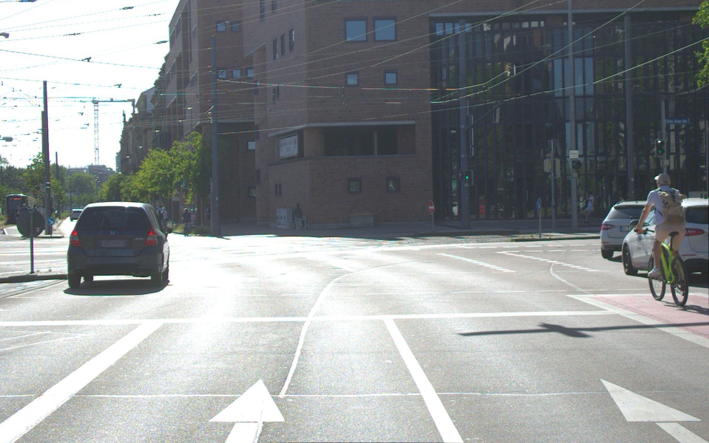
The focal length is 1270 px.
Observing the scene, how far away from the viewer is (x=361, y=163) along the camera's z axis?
78.8 metres

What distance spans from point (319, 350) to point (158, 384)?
2590 mm

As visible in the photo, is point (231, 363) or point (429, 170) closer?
point (231, 363)

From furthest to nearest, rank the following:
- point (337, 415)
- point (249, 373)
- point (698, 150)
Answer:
1. point (698, 150)
2. point (249, 373)
3. point (337, 415)

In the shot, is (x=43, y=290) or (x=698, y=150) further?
(x=698, y=150)

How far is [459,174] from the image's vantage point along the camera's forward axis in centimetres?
7884

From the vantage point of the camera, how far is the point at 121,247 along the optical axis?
21678mm

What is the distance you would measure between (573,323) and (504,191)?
204 ft

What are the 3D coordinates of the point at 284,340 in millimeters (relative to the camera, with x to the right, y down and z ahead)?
(-724, 1316, 13564)

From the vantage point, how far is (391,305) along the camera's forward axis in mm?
18022

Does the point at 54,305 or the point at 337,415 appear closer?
the point at 337,415

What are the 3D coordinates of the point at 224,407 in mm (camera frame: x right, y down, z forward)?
(-940, 1392, 9327)

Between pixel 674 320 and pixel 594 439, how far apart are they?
7868 mm

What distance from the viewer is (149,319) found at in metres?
16.1

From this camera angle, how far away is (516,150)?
76913 mm

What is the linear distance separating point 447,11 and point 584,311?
6313 centimetres

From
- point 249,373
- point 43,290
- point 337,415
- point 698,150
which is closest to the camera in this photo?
point 337,415

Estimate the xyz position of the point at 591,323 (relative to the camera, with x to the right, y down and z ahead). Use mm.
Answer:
(2889, 1286, 15290)

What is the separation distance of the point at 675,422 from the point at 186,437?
130 inches

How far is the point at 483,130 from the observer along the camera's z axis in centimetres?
7035

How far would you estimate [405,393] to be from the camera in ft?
32.8

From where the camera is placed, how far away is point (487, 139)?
77.5 meters

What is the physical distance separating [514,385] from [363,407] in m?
1.67
